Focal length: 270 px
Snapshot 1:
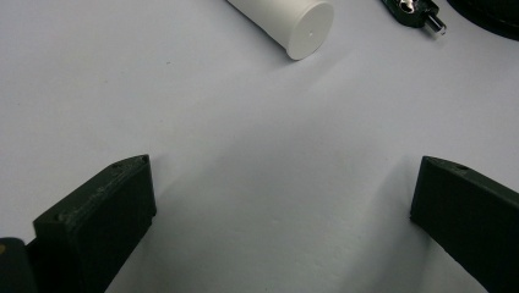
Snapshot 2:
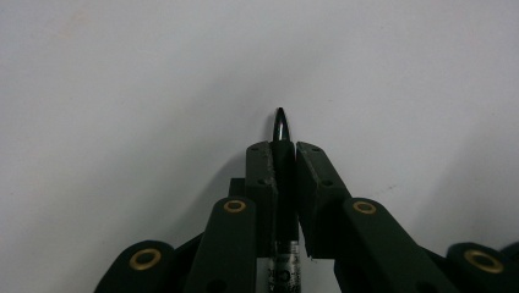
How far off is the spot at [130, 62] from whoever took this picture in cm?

12.7cm

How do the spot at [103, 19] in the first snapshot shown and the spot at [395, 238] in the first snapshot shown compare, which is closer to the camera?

the spot at [395, 238] in the first snapshot shown

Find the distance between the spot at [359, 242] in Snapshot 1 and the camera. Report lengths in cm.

9.3cm

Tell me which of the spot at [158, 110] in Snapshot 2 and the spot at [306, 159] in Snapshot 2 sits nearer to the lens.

the spot at [306, 159] in Snapshot 2

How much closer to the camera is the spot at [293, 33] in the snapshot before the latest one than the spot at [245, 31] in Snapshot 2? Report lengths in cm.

2.6cm

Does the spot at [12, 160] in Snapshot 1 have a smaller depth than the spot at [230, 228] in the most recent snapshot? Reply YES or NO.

NO

